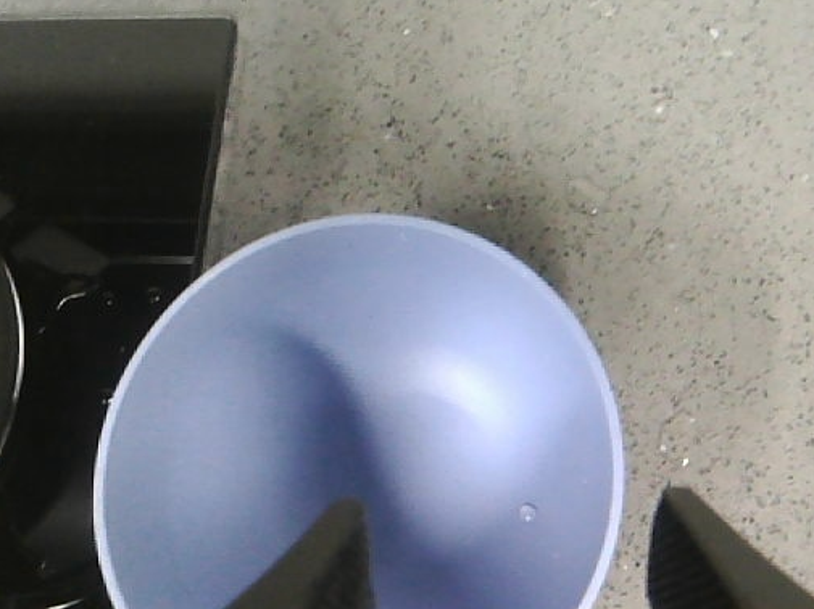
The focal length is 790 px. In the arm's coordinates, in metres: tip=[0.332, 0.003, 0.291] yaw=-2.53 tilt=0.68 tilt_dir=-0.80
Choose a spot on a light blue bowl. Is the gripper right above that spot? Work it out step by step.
Light blue bowl: pixel (386, 361)
Spot straight below the gripper: (568, 566)
Error right in the image ≈ -0.065 m
Error up in the image ≈ 0.073 m
Image right, in the arm's axes = (cos(yaw), sin(yaw)) = (cos(-2.53), sin(-2.53)) = (-0.819, -0.574)
Image up, in the arm's axes = (-sin(yaw), cos(yaw)) = (0.574, -0.819)
Move = error right × image right + error up × image up = -0.065 × (-0.819, -0.574) + 0.073 × (0.574, -0.819) = (0.095, -0.022) m
Goal = tip + move = (0.332, 0.003) + (0.095, -0.022) = (0.427, -0.019) m
Distance to move = √(0.095² + (-0.022)²) = 0.098 m
Lined up (within 0.02 m)? 0.098 ≥ 0.02, so no
